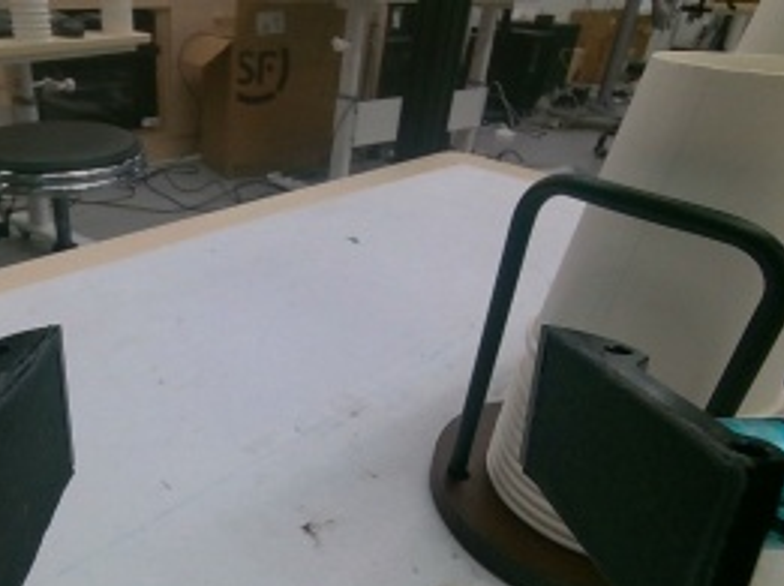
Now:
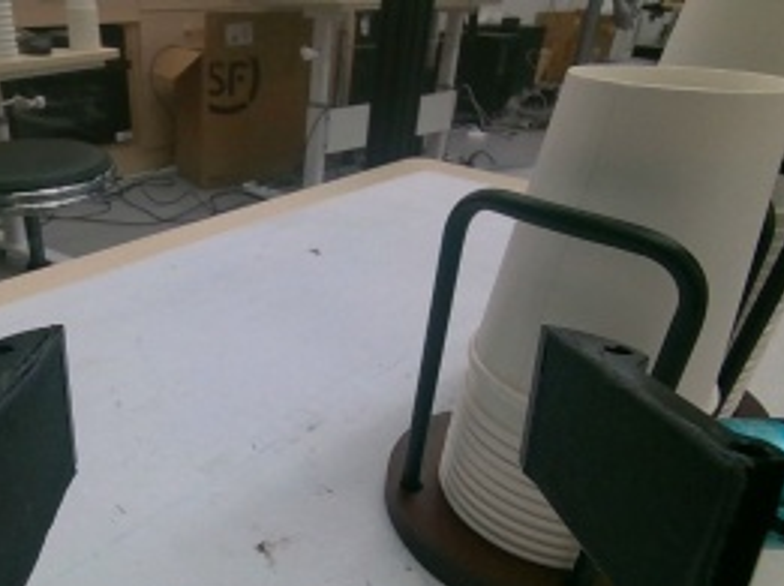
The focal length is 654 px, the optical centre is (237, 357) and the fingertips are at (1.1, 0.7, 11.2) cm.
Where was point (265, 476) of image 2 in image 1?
[310, 458]
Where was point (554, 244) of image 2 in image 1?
[627, 233]
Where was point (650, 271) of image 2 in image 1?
[731, 262]
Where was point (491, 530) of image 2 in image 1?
[541, 521]
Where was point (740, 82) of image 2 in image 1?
out of view
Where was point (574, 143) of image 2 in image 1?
[656, 128]
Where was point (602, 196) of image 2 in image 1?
[683, 183]
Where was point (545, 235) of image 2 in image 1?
[620, 222]
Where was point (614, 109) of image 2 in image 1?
[703, 94]
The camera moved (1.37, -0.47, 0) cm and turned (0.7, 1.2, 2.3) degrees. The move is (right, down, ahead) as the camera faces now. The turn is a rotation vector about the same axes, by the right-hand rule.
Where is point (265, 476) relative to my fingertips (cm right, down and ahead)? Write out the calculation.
In image 1: (310, 458)
Lens distortion: small
With the camera's turn undone = (310, 458) rotated by (-0.7, -1.2, -2.3) degrees = (300, 463)
Parallax in x = 300 − 265 = 35 px
Pixels from centre = 300 − 237 = 63 px
Depth = (focal length × move right − pixels from centre × move ahead) ÷ parallax = (654 × 1.37 − 63 × 0) ÷ 35 = (895.98 − 0) ÷ 35 = 895.98 ÷ 35 = 25.6 cm
Right of the camera = (x − centre x) × depth ÷ focal length = (265 − 237) × 25.6 ÷ 654 = 1.1 cm
Down from the camera = (y − centre y) × depth ÷ focal length = (476 − 357) × 25.6 ÷ 654 = 4.7 cm
From the fingertips = (right, down, depth) − fingertips = (1.1, 4.7, 25.6) − (1.1, 0.7, 11.2) = (0.0, 4.0, 14.4) cm
If I closed now, would that point be between the fingertips? no
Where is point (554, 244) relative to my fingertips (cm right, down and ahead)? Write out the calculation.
In image 1: (627, 233)
Lens distortion: small
With the camera's turn undone = (627, 233) rotated by (-0.7, -1.2, -2.3) degrees = (603, 228)
Parallax in x = 603 − 554 = 49 px
Pixels from centre = 603 − 237 = 366 px
Depth = (focal length × move right − pixels from centre × move ahead) ÷ parallax = (654 × 1.37 − 366 × 0) ÷ 49 = (895.98 − 0) ÷ 49 = 895.98 ÷ 49 = 18.3 cm
Right of the camera = (x − centre x) × depth ÷ focal length = (554 − 237) × 18.3 ÷ 654 = 8.9 cm
Down from the camera = (y − centre y) × depth ÷ focal length = (244 − 357) × 18.3 ÷ 654 = -3.2 cm
From the fingertips = (right, down, depth) − fingertips = (8.9, -3.2, 18.3) − (1.1, 0.7, 11.2) = (7.8, -3.9, 7.1) cm
If I closed now, would that point be between the fingertips? no
